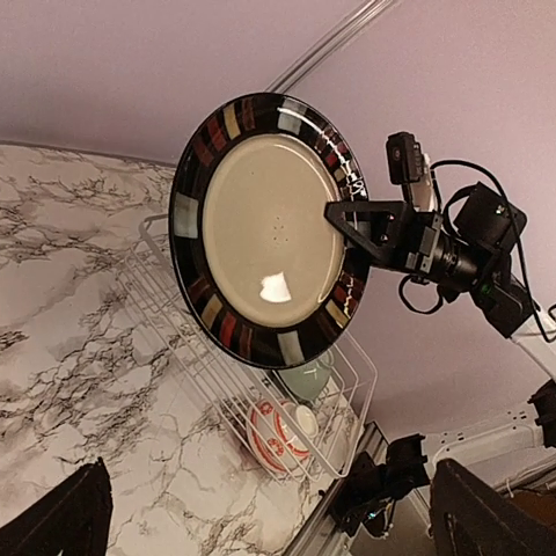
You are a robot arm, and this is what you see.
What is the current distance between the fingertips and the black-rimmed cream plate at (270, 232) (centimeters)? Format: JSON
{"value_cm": 23.7}
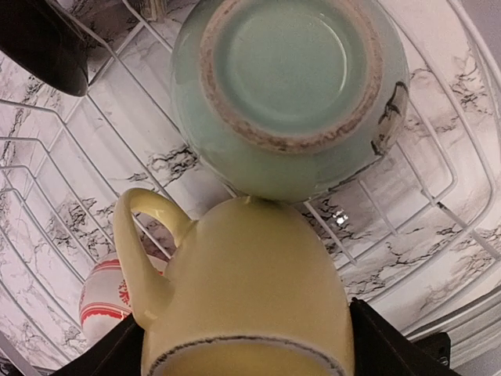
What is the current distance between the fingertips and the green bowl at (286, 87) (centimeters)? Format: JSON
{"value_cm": 8.3}
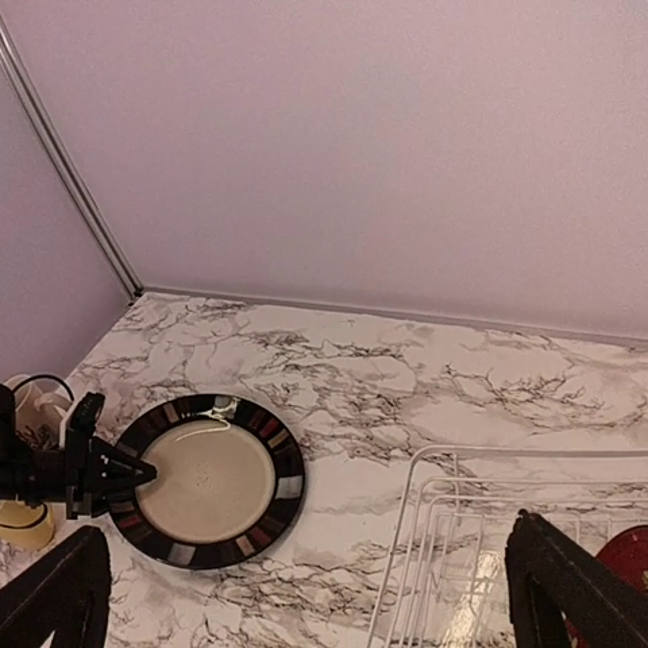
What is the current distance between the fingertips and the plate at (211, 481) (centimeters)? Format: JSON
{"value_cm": 44.8}
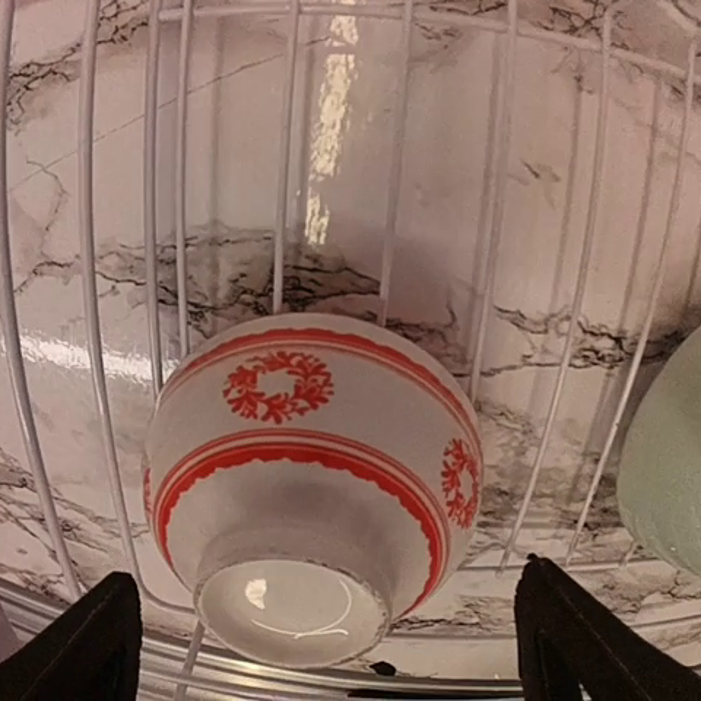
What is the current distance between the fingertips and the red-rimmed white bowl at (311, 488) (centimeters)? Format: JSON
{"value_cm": 2.6}
